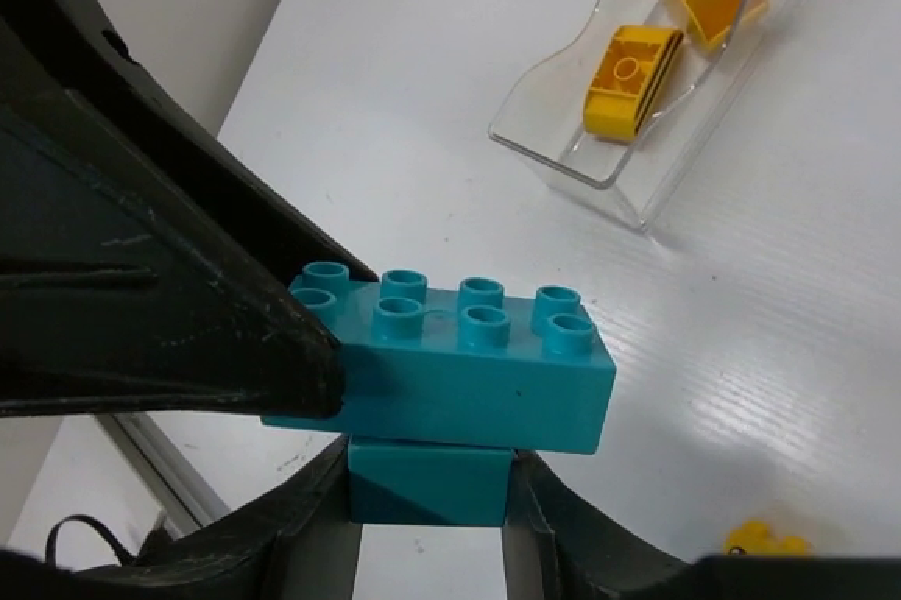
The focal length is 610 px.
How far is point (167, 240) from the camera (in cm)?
9.3
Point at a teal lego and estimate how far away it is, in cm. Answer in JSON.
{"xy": [476, 367], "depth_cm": 10.5}
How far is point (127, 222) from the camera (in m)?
0.093
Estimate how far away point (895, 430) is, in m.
0.258
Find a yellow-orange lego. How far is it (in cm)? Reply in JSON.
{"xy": [641, 53], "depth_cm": 32.5}
